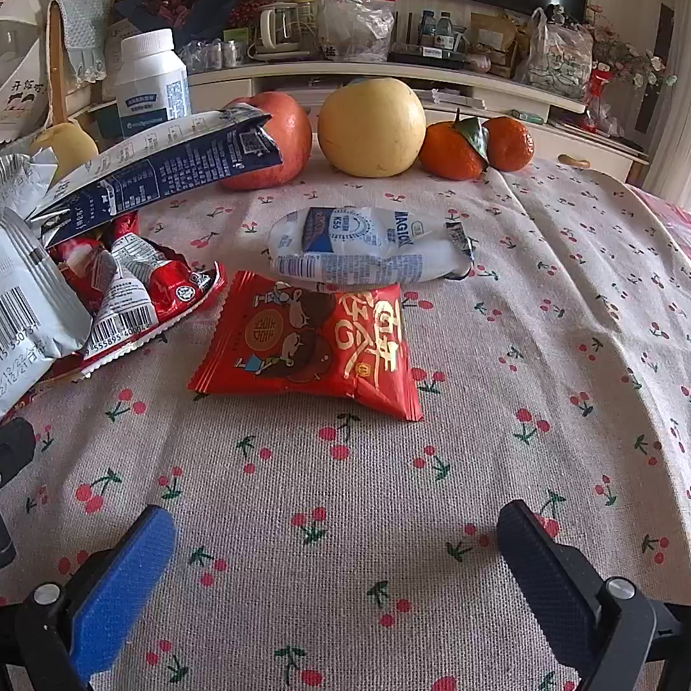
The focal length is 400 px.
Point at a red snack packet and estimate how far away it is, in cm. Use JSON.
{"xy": [317, 352], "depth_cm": 12.7}
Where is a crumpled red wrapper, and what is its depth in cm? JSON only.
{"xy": [143, 281], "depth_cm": 14.7}
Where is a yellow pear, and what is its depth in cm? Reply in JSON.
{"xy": [372, 127], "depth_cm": 21.8}
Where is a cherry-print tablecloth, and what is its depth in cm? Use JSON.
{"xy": [592, 357], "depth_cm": 15.2}
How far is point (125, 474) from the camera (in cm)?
12.0
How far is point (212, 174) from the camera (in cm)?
16.6
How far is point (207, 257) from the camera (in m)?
0.195
